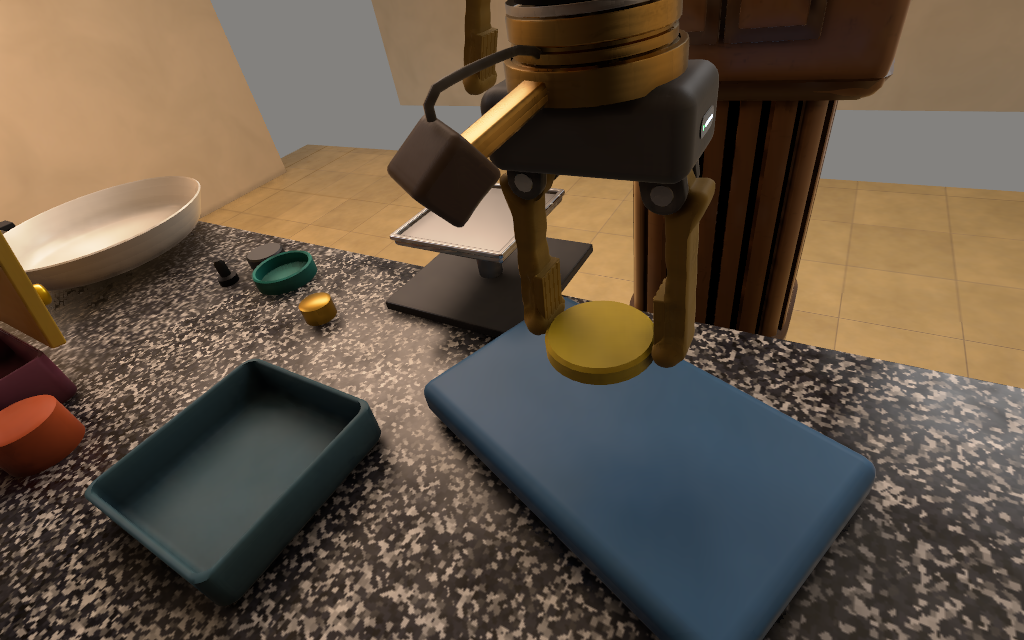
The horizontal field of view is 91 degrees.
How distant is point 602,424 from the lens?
0.316 meters

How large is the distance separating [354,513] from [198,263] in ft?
1.588

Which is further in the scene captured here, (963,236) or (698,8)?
(963,236)

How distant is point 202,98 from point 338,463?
142.92 inches

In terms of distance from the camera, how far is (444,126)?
0.153 metres

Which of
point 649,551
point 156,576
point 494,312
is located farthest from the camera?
point 494,312

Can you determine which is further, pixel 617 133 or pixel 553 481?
pixel 553 481

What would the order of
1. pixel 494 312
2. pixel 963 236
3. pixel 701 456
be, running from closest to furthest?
pixel 701 456
pixel 494 312
pixel 963 236

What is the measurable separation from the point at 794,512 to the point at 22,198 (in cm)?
350.1

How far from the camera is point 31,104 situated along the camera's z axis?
247.2 centimetres

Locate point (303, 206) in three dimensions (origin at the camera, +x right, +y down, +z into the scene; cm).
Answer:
(-130.5, -71.1, 316.2)

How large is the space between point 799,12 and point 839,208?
2.065 metres

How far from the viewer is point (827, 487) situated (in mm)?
263

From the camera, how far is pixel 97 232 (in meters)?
0.740

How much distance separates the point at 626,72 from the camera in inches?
6.60

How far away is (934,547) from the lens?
261 millimetres

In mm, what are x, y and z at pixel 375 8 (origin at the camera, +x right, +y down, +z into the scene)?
(-1142, -2606, 4225)

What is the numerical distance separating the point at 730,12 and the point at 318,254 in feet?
1.760

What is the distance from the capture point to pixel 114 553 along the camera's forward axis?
332 mm

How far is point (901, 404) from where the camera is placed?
33.0cm

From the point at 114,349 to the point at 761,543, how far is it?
606mm

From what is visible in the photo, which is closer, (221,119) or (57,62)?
(57,62)

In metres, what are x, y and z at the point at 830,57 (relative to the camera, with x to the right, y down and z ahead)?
(0.330, -0.272, 0.523)
